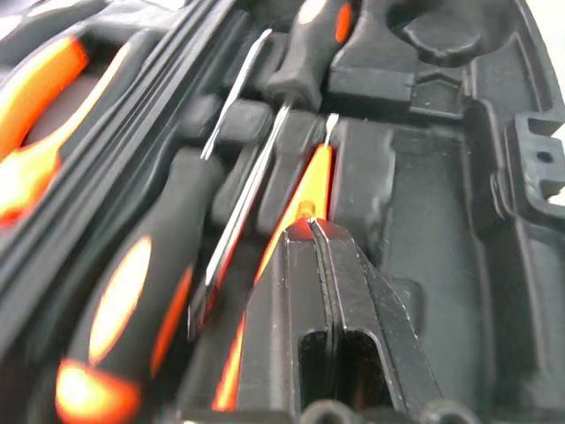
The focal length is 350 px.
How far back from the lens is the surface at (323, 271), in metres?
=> 0.088 metres
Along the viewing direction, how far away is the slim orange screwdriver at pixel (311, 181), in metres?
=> 0.115 metres
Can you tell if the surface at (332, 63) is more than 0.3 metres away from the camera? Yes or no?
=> no
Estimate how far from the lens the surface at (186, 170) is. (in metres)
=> 0.118 metres
